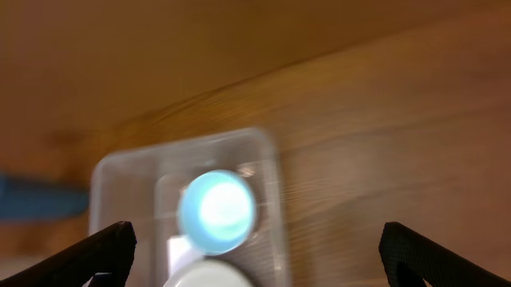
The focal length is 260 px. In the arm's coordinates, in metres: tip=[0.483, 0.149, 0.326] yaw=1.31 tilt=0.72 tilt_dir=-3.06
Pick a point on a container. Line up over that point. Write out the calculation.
Container: pixel (142, 176)
Where the gripper would land: (314, 214)
Error right in the image ≈ -0.302 m
Error up in the image ≈ 0.064 m
Image right, in the arm's axes = (cos(yaw), sin(yaw)) = (cos(1.31), sin(1.31)) = (0.258, 0.966)
Image up, in the arm's axes = (-sin(yaw), cos(yaw)) = (-0.966, 0.258)
Move = error right × image right + error up × image up = -0.302 × (0.258, 0.966) + 0.064 × (-0.966, 0.258) = (-0.140, -0.275) m
Target = tip + move = (0.483, 0.149) + (-0.140, -0.275) = (0.343, -0.126) m
Distance to move = √((-0.140)² + (-0.275)²) = 0.309 m
Lined up to begin with (within 0.02 m)? 0.309 ≥ 0.02, so no
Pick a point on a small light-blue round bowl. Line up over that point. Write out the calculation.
Small light-blue round bowl: pixel (217, 211)
Where the gripper would land: (314, 214)
Error right in the image ≈ -0.155 m
Error up in the image ≈ 0.004 m
Image right, in the arm's axes = (cos(yaw), sin(yaw)) = (cos(1.31), sin(1.31)) = (0.258, 0.966)
Image up, in the arm's axes = (-sin(yaw), cos(yaw)) = (-0.966, 0.258)
Move = error right × image right + error up × image up = -0.155 × (0.258, 0.966) + 0.004 × (-0.966, 0.258) = (-0.044, -0.149) m
Target = tip + move = (0.483, 0.149) + (-0.044, -0.149) = (0.439, 0.000) m
Distance to move = √((-0.044)² + (-0.149)²) = 0.155 m
Lined up to begin with (within 0.02 m)? 0.155 ≥ 0.02, so no
